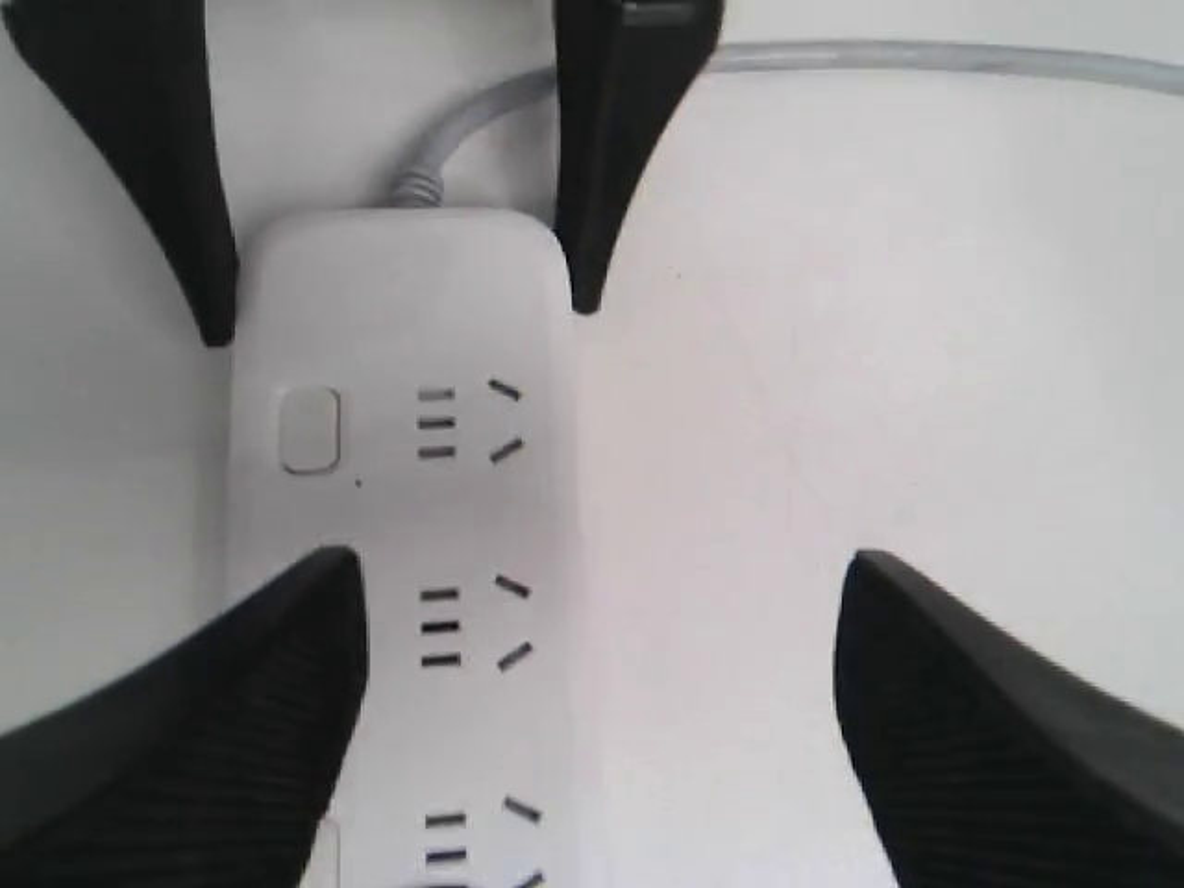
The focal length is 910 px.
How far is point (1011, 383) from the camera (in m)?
0.23
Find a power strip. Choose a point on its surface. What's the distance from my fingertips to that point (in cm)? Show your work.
Where the fingertips would meet: pixel (601, 663), depth ≈ 12.0 cm
Power strip: pixel (404, 417), depth ≈ 18.9 cm
Forward = object depth − fingertip depth = 18.9 − 12.0 = 6.9 cm
Right of the fingertips ≈ -4.0 cm
Down from the fingertips ≈ -3.2 cm
Straight-line distance = √(forward² + right² + down²) = √(6.9² + (-4.0)² + (-3.2)²) = 8.6 cm
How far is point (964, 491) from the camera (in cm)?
22.5
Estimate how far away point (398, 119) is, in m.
0.23
